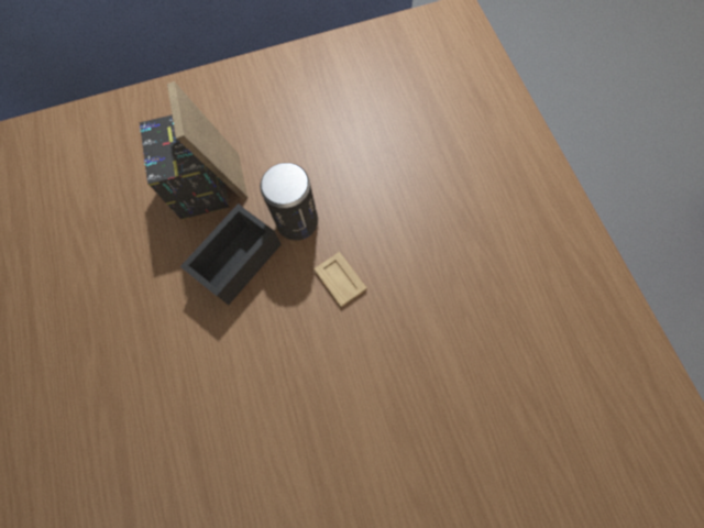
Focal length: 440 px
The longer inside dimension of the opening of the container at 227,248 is 10.4 cm.
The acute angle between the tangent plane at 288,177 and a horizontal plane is 0°.
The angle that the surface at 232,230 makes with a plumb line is 1°.
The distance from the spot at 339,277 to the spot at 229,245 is 17.5 cm.
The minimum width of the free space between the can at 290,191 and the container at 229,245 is 1.1 cm.
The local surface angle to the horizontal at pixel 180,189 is 90°.
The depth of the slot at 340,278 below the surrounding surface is 0.4 cm.
